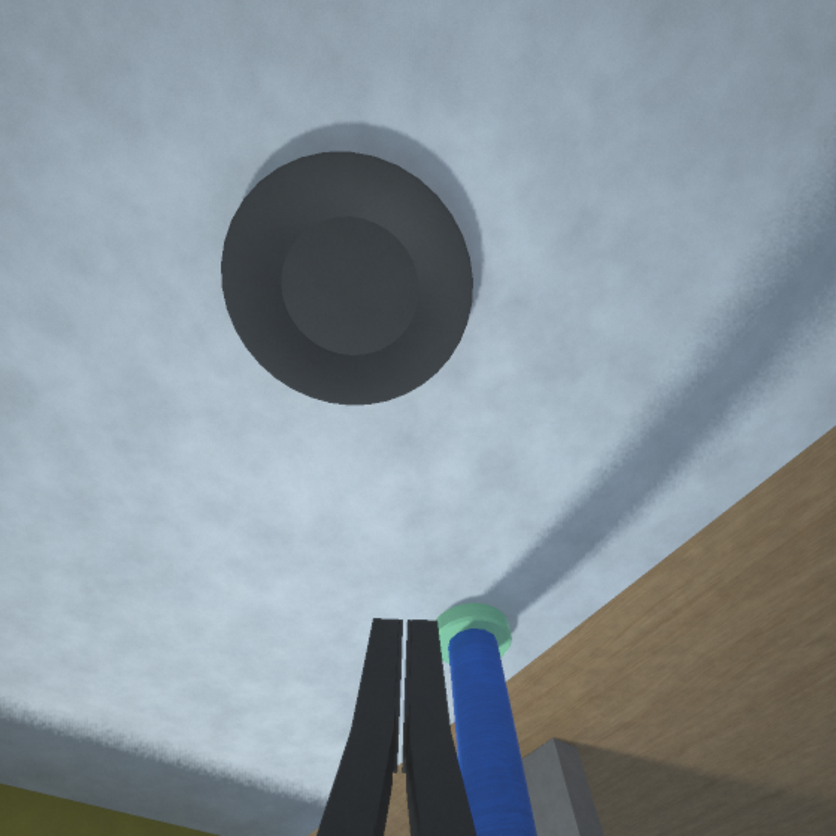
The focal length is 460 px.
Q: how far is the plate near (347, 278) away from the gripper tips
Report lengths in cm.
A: roughly 27.6 centimetres
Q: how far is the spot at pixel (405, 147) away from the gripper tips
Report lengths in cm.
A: roughly 30.1 centimetres
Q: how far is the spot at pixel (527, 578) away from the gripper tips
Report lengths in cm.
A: roughly 41.5 centimetres
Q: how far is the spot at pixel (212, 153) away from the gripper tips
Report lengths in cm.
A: roughly 32.3 centimetres
